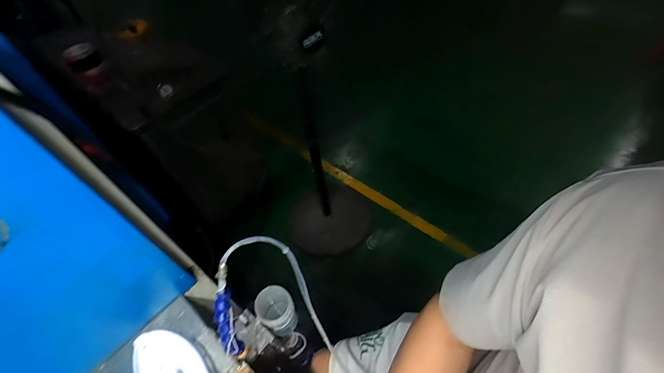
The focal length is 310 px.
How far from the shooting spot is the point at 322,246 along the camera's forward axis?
173.3 centimetres

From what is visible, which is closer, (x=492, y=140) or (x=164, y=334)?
(x=164, y=334)

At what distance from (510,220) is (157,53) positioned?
1.862 m

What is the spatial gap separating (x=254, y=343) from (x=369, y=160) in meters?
1.401

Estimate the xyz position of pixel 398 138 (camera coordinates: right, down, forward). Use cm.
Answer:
(34.0, -24.5, 159.8)

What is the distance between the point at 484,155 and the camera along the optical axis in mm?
1495

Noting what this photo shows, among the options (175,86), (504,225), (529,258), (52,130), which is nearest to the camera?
(529,258)

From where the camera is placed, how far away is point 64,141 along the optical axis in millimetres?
397

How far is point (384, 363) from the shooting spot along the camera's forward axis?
0.598m

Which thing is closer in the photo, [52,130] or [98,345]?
[52,130]

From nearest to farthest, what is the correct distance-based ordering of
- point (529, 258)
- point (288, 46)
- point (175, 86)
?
point (529, 258)
point (288, 46)
point (175, 86)

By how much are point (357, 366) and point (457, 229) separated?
1524 millimetres

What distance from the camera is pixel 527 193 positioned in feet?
5.117

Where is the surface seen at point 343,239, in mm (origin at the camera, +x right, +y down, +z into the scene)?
(65, 295, 1732)

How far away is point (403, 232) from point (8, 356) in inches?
56.52

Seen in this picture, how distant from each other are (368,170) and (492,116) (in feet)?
2.758

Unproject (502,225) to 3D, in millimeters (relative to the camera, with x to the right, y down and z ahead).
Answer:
(968, 219, 1785)

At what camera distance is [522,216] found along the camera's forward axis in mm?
1673

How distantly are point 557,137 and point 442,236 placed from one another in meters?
0.654

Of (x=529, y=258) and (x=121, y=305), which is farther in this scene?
(x=121, y=305)

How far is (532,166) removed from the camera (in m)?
1.494

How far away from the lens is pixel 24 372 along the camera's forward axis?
468 millimetres

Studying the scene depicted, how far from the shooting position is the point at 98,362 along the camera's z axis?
562 millimetres
